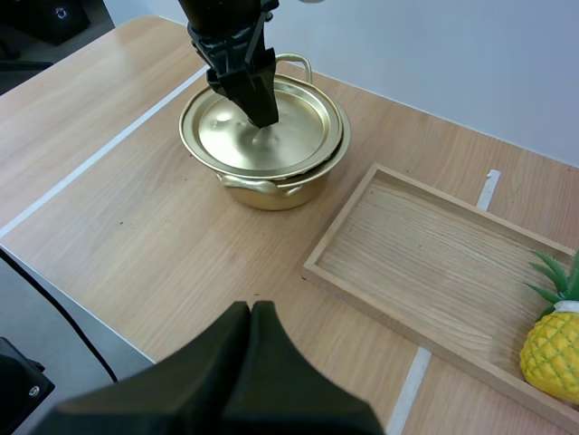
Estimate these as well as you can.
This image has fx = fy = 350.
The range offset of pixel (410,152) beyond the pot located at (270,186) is 12.7cm.
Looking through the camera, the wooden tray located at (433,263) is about 35.4cm away.
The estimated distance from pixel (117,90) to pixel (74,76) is 8.5cm.
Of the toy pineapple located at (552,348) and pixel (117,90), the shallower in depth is the toy pineapple located at (552,348).
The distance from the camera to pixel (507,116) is 43.8cm.
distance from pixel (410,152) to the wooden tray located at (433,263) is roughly 16.4cm
